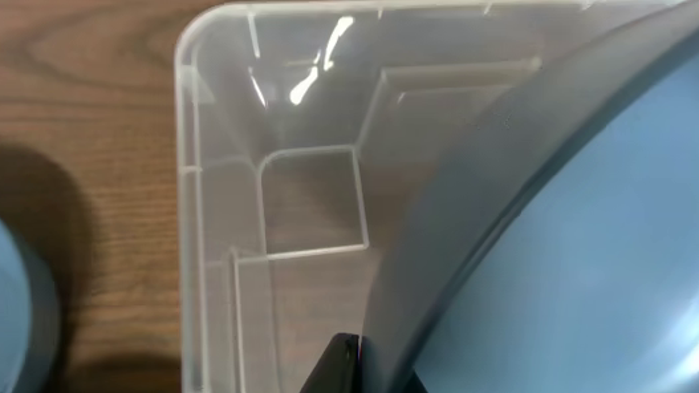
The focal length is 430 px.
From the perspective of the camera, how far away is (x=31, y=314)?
210 mm

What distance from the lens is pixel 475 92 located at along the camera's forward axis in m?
0.248

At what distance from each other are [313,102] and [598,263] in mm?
170

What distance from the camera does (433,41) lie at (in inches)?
8.16

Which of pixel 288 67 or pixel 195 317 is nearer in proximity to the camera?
pixel 195 317

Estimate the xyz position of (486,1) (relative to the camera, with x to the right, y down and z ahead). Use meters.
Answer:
(0.062, -0.088, 0.196)

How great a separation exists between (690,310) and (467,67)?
148mm

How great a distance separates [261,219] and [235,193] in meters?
0.073

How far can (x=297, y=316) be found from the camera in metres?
0.278

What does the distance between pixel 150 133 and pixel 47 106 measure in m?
0.075

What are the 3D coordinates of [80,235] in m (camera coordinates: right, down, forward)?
(-0.176, 0.026, 0.282)

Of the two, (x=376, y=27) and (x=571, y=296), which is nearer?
(x=571, y=296)

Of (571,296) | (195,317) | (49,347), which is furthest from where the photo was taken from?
(49,347)

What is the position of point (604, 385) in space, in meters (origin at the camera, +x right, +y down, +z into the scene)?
(0.080, 0.059, 0.131)

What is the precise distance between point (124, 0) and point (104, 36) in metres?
0.034

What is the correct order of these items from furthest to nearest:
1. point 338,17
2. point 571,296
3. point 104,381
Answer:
point 104,381, point 338,17, point 571,296

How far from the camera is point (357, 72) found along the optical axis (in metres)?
0.221

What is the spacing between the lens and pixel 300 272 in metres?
0.286

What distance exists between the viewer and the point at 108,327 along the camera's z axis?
10.54 inches

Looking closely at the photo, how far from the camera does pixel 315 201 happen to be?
0.297 m

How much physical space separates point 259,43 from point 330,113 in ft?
0.254

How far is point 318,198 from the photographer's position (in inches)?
11.75

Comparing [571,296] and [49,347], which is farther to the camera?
[49,347]
